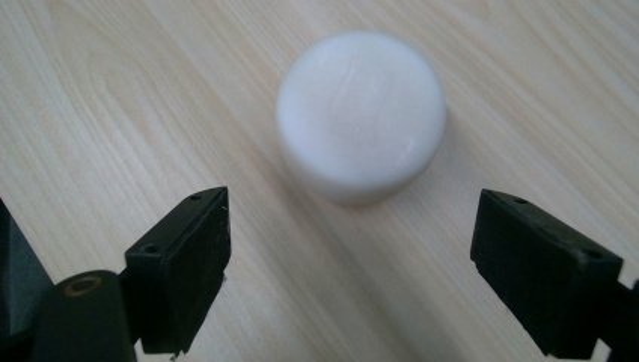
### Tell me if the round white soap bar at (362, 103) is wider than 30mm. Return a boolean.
true

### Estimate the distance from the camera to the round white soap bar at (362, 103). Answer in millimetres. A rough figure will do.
approximately 117mm

